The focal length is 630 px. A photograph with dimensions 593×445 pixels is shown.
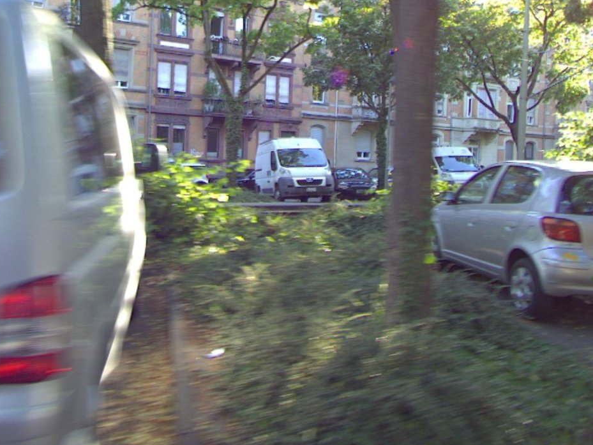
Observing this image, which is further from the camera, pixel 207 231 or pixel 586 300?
pixel 207 231

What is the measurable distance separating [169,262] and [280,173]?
1644 centimetres

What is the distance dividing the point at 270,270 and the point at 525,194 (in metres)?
2.95

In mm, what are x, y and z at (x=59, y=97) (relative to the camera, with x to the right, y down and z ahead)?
(-718, -363, 1810)

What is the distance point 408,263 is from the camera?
403 cm

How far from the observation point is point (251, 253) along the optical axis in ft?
21.0

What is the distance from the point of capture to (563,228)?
642 cm

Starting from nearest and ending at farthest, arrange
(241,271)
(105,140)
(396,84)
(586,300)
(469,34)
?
(105,140) → (396,84) → (241,271) → (586,300) → (469,34)

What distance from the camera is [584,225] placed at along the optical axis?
20.9ft

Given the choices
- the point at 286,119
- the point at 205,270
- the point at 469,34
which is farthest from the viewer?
the point at 286,119

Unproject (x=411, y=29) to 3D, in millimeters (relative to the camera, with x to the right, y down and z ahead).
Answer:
(680, -1127, 3912)

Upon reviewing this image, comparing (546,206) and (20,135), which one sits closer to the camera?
(20,135)

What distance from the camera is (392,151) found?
13.1ft

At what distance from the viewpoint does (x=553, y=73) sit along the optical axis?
36.7 m

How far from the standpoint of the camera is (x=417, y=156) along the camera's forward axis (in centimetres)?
399

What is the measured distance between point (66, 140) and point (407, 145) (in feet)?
8.18

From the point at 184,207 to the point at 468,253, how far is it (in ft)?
11.0

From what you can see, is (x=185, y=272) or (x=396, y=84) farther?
(x=185, y=272)

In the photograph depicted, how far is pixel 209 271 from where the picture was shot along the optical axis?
19.7 ft

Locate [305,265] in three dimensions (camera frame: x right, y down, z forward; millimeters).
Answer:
(57, 351, 5524)

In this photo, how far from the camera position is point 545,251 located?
253 inches

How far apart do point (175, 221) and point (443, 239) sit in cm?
346

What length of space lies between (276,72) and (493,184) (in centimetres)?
3562
